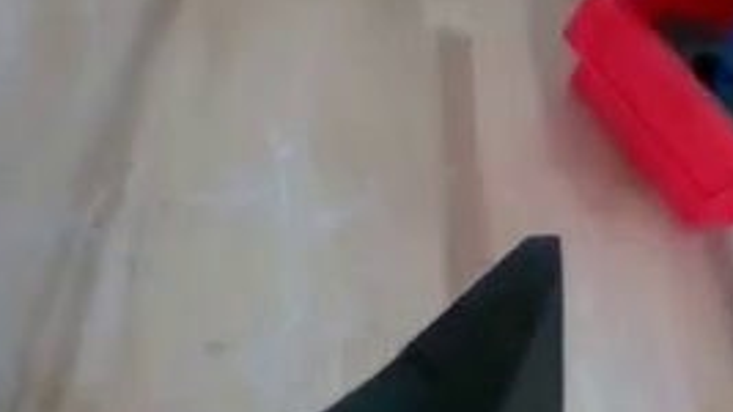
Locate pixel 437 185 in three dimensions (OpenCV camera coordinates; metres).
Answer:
(0.024, -0.007, 0.297)

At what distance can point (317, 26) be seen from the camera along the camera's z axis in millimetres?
317

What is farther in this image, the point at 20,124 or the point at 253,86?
the point at 253,86

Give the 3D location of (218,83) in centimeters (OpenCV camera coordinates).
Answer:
(-4.4, -3.8, 28.7)

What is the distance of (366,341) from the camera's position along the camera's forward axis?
25.4 cm

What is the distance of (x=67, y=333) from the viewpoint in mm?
229

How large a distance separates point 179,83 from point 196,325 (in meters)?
0.079

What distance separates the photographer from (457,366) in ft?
0.232

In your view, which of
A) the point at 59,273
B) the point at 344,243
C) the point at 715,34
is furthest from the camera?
the point at 715,34

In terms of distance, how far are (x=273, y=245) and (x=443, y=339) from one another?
18.9cm

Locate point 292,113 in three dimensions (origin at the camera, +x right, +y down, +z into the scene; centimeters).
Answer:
(-2.2, -3.0, 29.1)

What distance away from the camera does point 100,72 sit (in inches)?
10.72

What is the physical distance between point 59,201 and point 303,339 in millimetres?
71

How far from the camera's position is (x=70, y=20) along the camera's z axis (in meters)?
0.279

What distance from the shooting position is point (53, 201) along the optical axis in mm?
246

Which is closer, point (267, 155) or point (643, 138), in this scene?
point (267, 155)

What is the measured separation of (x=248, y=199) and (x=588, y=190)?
129 millimetres

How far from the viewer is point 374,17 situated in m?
0.331

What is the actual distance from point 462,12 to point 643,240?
11.7cm

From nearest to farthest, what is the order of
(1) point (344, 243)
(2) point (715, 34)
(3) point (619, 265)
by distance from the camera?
(1) point (344, 243) < (3) point (619, 265) < (2) point (715, 34)

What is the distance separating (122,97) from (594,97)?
172 mm

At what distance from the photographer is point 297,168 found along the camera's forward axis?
279 mm

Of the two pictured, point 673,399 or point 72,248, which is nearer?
point 72,248
